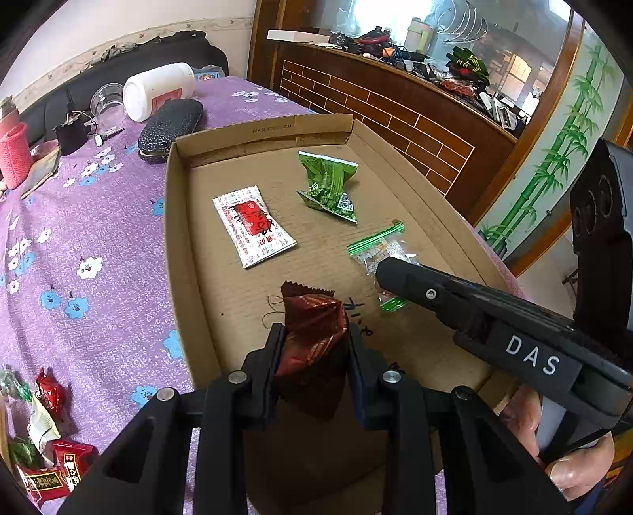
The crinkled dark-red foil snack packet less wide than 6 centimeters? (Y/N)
Y
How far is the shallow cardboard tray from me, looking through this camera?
~14.5 centimeters
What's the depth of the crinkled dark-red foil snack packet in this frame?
~9.6 centimeters
